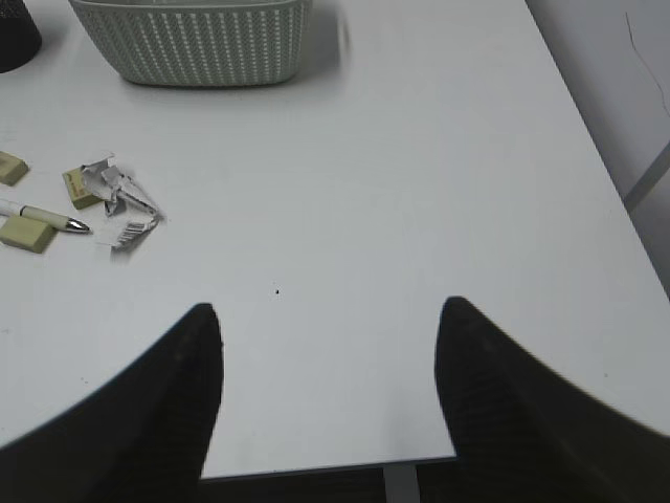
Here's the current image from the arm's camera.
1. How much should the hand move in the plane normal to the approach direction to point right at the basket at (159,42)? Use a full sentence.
The gripper is lined up with the basket at (159,42) once it moves 136 mm left and 39 mm up.
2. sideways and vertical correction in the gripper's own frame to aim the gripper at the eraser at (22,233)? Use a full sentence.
The in-plane displacement from the gripper axis to the eraser at (22,233) amounts to 224 mm left and 85 mm down.
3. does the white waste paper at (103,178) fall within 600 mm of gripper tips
yes
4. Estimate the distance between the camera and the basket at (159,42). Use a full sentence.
The z-distance from the camera to the basket at (159,42) is 429 mm.
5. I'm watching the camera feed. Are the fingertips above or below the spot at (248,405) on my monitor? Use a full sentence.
The fingertips appear above the spot at (248,405) in the image.
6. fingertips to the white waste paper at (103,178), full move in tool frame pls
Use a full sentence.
The TCP reaches the white waste paper at (103,178) after a tool-frame translation of 169 mm left, 52 mm down and 279 mm forward.
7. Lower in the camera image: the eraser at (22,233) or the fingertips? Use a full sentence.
In the camera image, the fingertips appear lower than the eraser at (22,233).
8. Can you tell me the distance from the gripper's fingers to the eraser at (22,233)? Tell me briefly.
Distance from the fingertips to the eraser at (22,233): 348 mm.
